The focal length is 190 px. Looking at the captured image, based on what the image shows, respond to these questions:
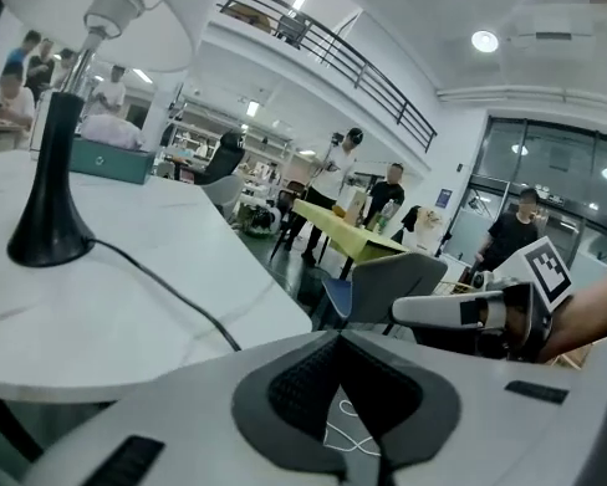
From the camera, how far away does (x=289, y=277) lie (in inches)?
73.12

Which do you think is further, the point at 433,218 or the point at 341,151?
the point at 433,218

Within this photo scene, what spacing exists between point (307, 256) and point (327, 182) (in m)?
0.981

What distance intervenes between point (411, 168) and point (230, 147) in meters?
3.968

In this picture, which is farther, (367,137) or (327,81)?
(367,137)

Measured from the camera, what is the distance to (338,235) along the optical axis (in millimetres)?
1219

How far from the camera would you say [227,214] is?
3.681 feet

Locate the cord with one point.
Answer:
[164,282]

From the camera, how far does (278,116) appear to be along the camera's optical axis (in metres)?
4.063

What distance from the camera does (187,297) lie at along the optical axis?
0.147m

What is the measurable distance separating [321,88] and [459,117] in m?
3.630

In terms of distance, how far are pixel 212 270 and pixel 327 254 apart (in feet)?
8.824

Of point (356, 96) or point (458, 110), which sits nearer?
point (356, 96)

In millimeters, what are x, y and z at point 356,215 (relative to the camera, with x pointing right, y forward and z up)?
(393, 1361, 208)

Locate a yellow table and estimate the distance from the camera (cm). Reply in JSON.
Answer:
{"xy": [355, 234], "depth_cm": 110.1}

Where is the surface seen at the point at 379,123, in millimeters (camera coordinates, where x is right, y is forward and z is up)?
(1351, 2941, 2242)

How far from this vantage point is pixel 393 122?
2989 mm

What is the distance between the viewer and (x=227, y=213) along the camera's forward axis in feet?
3.664

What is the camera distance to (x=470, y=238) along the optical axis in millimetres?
2958
